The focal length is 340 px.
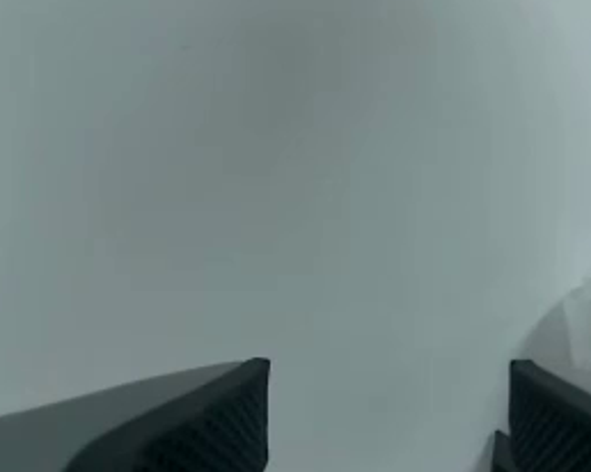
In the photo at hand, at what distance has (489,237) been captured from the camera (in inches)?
6.52

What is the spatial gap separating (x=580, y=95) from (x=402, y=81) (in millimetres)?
153

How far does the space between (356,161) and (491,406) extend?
0.486 feet

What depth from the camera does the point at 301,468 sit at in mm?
147

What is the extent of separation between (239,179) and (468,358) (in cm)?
14.3

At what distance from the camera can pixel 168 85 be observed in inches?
6.43

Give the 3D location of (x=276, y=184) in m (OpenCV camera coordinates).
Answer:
(-0.009, -0.024, 0.161)

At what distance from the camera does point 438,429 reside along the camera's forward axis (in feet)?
0.50

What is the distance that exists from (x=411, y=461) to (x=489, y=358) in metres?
0.07

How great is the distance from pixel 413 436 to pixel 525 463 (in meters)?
0.09

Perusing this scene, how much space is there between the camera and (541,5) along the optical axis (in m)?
0.20

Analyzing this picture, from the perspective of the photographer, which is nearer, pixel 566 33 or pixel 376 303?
pixel 376 303

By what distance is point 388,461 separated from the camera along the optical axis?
149 millimetres

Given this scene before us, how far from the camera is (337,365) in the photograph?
0.15 metres

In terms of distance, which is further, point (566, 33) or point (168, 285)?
point (566, 33)

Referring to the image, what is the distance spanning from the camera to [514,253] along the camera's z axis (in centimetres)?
16.5

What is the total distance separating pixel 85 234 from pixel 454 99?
0.662ft

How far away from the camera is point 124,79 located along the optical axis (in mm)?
162

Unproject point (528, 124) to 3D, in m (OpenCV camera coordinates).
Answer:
(0.144, -0.070, 0.177)

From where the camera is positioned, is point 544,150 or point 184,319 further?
point 544,150

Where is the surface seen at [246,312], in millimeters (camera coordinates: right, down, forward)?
(-22, 33, 154)
